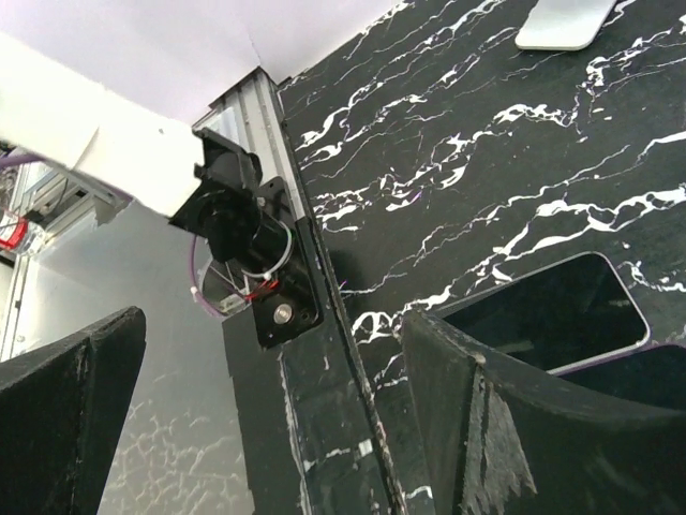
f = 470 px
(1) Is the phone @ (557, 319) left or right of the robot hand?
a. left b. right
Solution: b
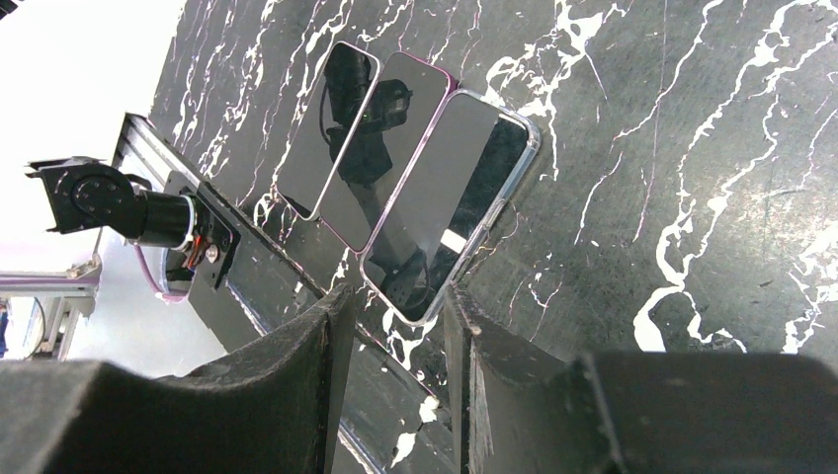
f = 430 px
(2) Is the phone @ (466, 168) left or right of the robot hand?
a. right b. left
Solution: a
